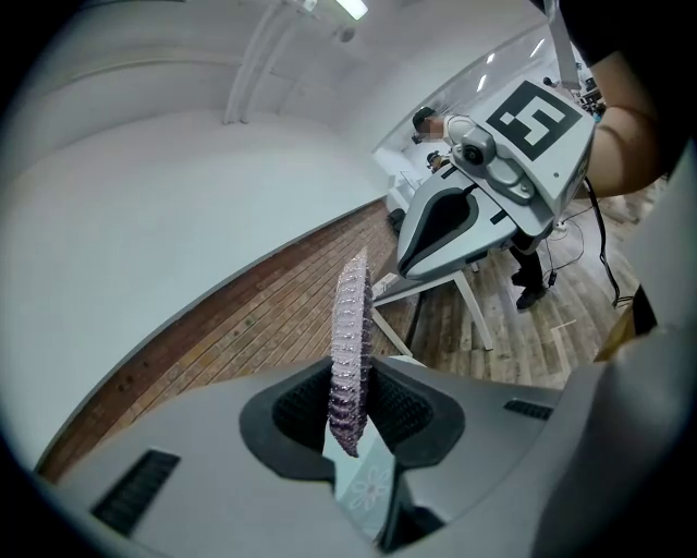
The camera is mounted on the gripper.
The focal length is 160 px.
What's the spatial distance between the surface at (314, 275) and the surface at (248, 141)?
1299 mm
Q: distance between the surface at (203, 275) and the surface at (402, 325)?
1624 mm
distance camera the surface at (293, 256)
1110 mm
